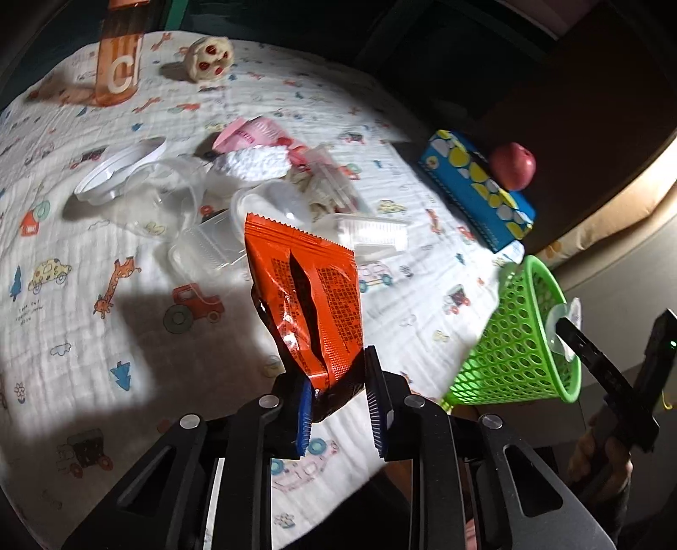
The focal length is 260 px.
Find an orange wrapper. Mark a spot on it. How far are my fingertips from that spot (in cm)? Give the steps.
Where the fingertips would meet: pixel (337, 355), depth ≈ 13.1 cm
Orange wrapper: pixel (304, 276), depth ≈ 10.4 cm
Forward = object depth - fingertip depth = 10.4 - 13.1 = -2.7 cm
Right of the fingertips ≈ -1.3 cm
Down from the fingertips ≈ -3.9 cm
Total distance = √(forward² + right² + down²) = √((-2.7)² + (-1.3)² + (-3.9)²) = 4.9 cm
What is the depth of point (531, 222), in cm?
33.5
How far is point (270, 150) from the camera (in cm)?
17.5
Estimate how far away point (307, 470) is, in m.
0.138
